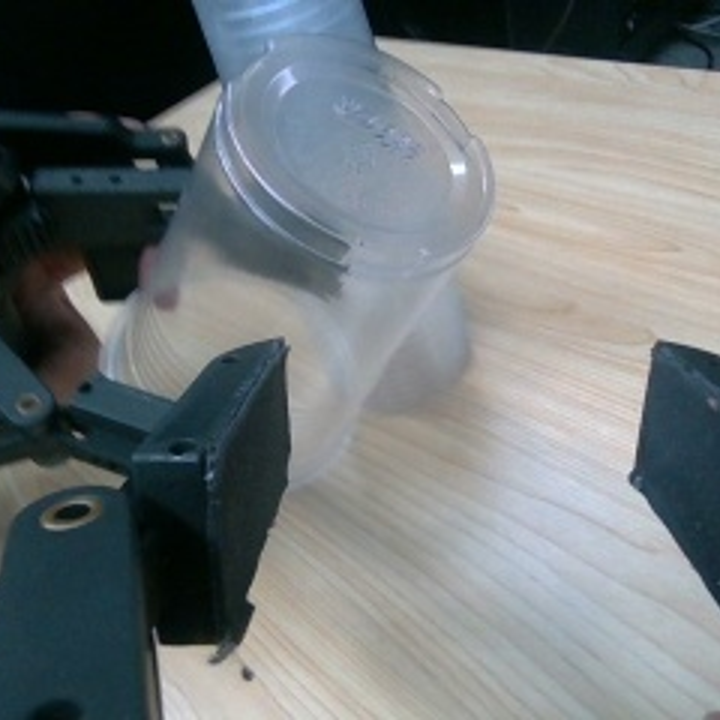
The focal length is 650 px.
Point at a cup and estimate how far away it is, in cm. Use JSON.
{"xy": [328, 223], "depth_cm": 10.0}
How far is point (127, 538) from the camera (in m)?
0.06
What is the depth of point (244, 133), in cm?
10.3
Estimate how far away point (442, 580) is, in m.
0.24
